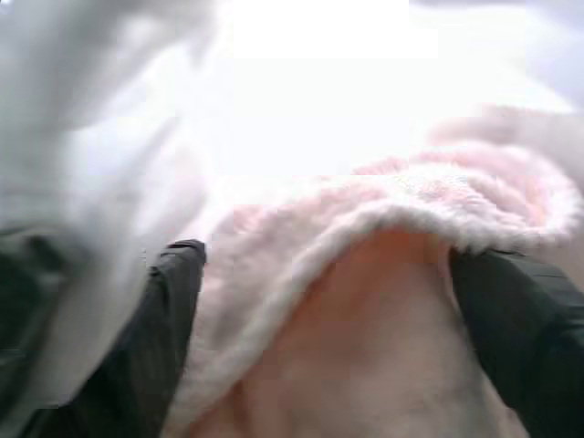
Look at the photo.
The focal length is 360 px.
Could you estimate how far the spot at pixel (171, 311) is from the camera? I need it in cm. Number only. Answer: 7.1
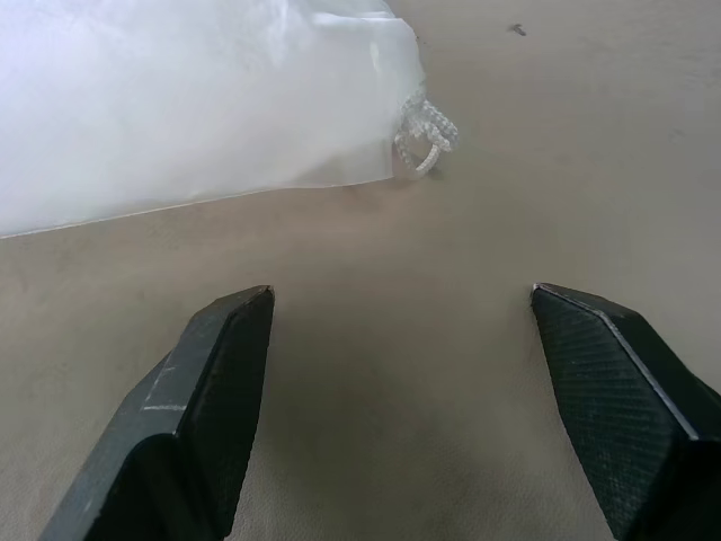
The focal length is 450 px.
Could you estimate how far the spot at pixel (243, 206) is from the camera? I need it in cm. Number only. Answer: 11.1
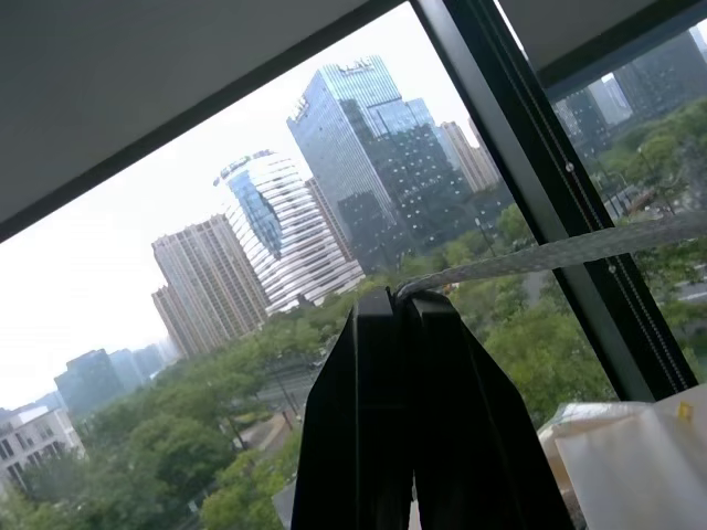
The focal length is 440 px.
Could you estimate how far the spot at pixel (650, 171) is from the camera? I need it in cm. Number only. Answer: 88.1
